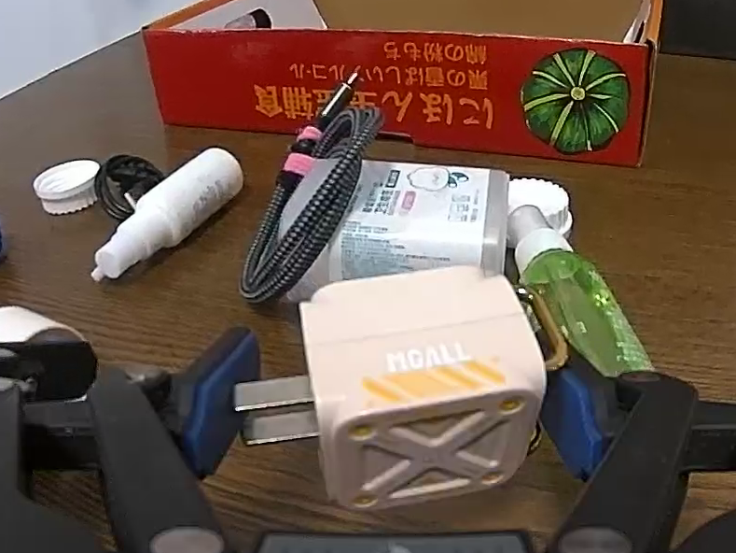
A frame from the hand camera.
Which piece, right or left, would the charger plug land in if the picture were sliced top to bottom at a point between the green spray bottle @ [576, 294] and the charger plug?
=> Left.
If the white tube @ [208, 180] were slid sideways to the farther side edge of the photo, which edge would it reach, left or right?
=> Right.
Sweeping across the image from its left edge, which of the charger plug or the white tube would the gripper draw level with first?
=> The white tube.
A rope from the camera is just long enough to reach the white tube. Would it reach the green spray bottle @ [576, 294] too?
=> Yes.
Does the right side of the frame lie nearer to the green spray bottle @ [576, 294] than the left side does?
=> Yes.
With only the camera's flash as light, would the green spray bottle @ [576, 294] receive less flash light than the white tube?
=> No.
